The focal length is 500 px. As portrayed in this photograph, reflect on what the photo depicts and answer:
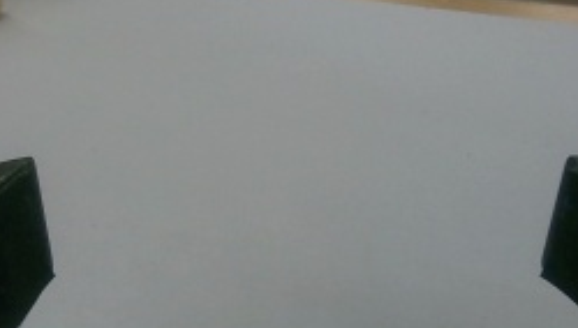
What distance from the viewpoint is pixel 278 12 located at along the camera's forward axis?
0.414 m

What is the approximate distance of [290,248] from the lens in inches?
7.85

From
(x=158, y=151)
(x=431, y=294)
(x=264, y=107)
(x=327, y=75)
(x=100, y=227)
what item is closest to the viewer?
(x=431, y=294)

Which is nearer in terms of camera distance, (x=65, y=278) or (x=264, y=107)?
(x=65, y=278)

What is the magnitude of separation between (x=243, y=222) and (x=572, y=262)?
0.467 ft

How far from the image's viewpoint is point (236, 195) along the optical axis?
22.7cm

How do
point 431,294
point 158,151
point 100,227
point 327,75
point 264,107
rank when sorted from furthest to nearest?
1. point 327,75
2. point 264,107
3. point 158,151
4. point 100,227
5. point 431,294

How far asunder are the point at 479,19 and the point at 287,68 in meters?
0.161

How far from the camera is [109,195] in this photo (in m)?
0.228

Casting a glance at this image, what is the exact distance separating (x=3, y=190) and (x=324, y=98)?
23.5 cm

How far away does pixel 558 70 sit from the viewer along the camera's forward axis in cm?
31.8

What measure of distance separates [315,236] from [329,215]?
14 mm

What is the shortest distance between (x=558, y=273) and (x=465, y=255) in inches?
4.24

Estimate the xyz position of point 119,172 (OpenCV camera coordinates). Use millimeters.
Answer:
(-84, 4, 243)

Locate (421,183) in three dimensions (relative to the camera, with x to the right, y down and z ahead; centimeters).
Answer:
(6.0, 0.9, 23.1)

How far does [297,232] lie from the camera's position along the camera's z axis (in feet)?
0.681

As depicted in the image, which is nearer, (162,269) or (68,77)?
(162,269)

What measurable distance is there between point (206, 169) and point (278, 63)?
122 mm

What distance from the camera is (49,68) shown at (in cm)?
33.8

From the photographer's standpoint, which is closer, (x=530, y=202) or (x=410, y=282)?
(x=410, y=282)

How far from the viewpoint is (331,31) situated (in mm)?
378

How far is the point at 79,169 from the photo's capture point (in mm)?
244

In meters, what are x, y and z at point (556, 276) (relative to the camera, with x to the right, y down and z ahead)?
(0.047, 0.020, 0.091)
